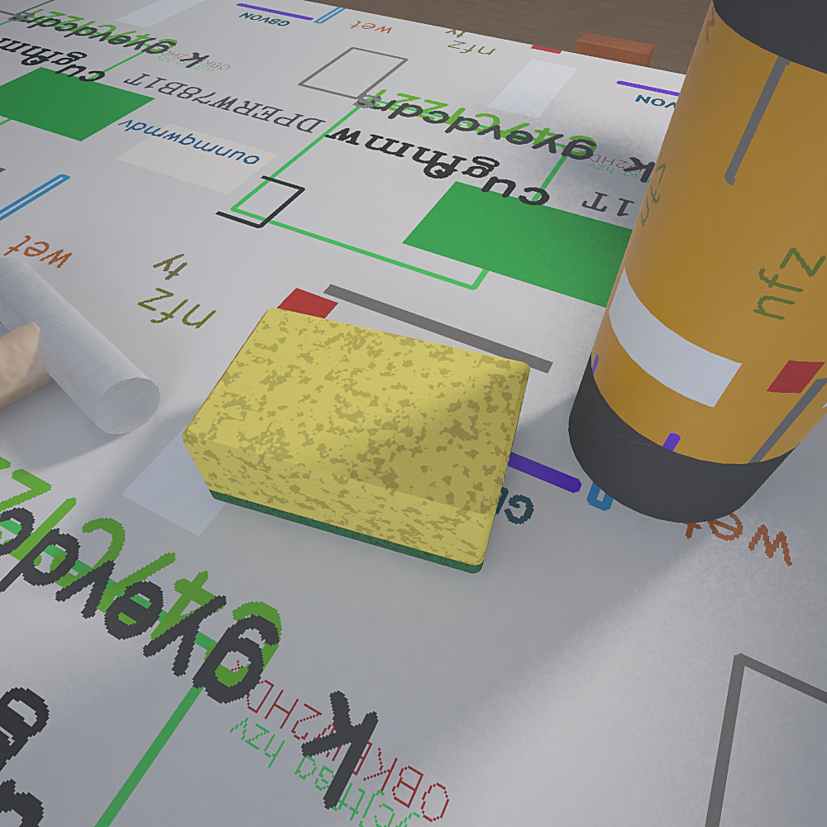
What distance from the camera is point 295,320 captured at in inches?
8.87

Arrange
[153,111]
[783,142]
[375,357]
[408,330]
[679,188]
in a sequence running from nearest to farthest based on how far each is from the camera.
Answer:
[783,142] < [679,188] < [375,357] < [408,330] < [153,111]

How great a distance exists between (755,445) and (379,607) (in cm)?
12.9

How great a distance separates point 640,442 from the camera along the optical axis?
0.195 m

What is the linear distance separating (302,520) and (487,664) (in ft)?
0.263

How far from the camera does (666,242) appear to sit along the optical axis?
15.2 centimetres

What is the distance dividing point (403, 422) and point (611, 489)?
0.086 metres

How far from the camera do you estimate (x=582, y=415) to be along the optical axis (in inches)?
8.74

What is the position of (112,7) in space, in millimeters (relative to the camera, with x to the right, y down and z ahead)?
(-278, -375, 541)

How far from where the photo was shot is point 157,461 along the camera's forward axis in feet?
0.765

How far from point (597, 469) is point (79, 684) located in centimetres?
18.8

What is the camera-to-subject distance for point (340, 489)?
184 mm

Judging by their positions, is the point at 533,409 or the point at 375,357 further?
the point at 533,409

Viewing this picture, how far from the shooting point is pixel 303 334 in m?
0.221

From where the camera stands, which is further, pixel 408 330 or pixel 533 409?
pixel 408 330

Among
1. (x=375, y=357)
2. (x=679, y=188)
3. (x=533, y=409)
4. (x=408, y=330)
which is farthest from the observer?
(x=408, y=330)

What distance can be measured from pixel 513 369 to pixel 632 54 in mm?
1826

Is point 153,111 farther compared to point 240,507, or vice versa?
point 153,111

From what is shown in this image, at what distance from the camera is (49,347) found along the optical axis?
23.8cm

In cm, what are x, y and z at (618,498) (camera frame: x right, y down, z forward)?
(7.7, 3.2, 22.1)

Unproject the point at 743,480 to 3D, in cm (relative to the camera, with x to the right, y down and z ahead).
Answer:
(11.0, 2.2, 19.5)

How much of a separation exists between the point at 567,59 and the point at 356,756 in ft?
1.670

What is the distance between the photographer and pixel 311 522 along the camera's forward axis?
211mm
